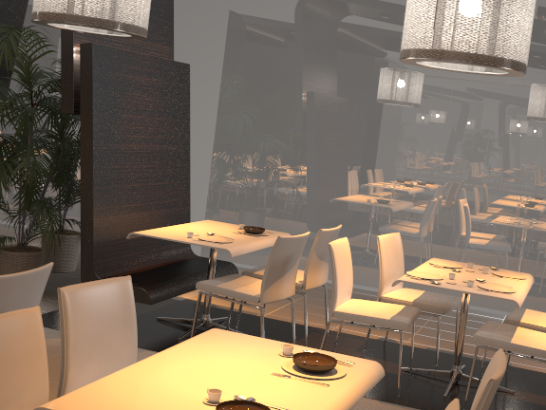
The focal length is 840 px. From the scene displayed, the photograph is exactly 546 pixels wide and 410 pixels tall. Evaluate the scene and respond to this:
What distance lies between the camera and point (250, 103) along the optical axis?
8.58 m

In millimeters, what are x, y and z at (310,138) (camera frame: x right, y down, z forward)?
(370, -669, 8356)

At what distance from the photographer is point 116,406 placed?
2.60 m

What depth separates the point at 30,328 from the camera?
3033 millimetres

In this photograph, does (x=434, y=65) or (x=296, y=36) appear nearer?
(x=434, y=65)

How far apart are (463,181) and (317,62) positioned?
1.88 meters

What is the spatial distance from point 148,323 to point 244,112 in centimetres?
294

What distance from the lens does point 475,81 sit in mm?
7708

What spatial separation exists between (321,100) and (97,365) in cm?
516

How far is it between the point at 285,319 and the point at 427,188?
6.64ft

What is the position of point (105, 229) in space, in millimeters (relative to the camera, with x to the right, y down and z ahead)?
(-1146, 162, 5959)

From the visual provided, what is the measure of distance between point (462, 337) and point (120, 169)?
2.67 meters

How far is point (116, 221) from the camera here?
6.08m

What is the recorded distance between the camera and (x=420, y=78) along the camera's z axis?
25.9 ft

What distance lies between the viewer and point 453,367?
565 centimetres

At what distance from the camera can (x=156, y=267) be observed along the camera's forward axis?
21.2ft

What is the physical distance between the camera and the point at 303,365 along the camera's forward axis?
10.1ft

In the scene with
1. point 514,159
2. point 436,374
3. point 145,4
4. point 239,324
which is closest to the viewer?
point 145,4

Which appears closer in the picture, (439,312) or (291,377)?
(291,377)

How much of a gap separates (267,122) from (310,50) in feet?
2.78

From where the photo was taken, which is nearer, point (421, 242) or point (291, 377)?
point (291, 377)

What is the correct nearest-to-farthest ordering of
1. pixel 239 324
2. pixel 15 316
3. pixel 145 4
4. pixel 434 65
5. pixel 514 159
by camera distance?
pixel 15 316 < pixel 434 65 < pixel 145 4 < pixel 239 324 < pixel 514 159

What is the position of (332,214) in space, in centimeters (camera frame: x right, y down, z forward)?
(59, 10, 831)
